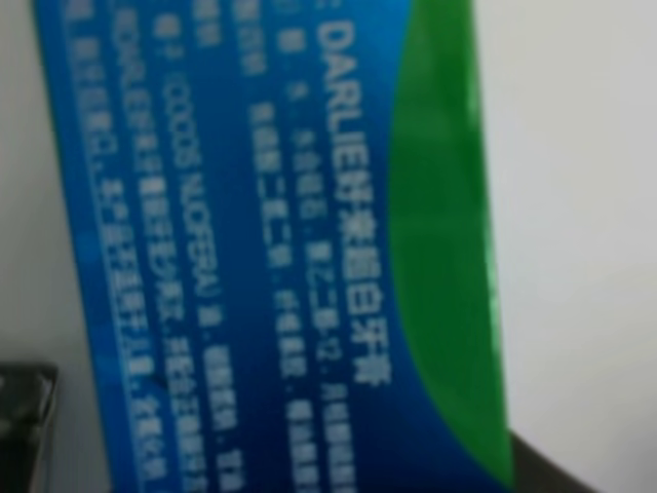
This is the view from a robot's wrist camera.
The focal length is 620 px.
[INFO] the point at (570, 433) distance from lens: 9.2 inches
[INFO] the point at (622, 336) distance from lens: 9.1 inches
[INFO] the point at (523, 58) distance from lens: 7.6 inches
